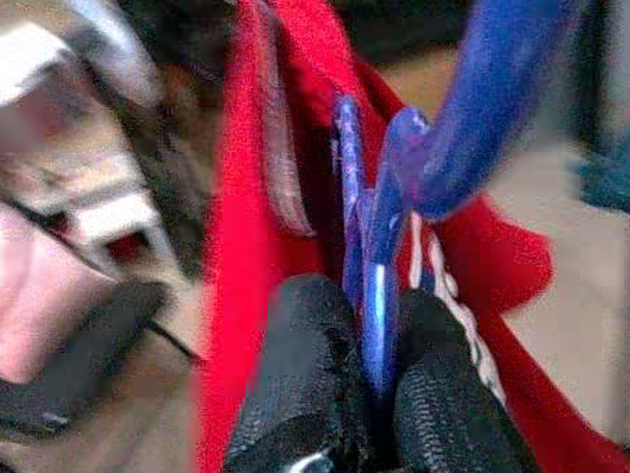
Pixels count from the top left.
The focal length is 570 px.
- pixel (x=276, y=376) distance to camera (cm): 6
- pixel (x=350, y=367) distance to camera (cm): 7
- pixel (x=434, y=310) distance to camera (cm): 8
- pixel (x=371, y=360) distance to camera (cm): 7
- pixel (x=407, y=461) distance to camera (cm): 6
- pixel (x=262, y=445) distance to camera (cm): 6
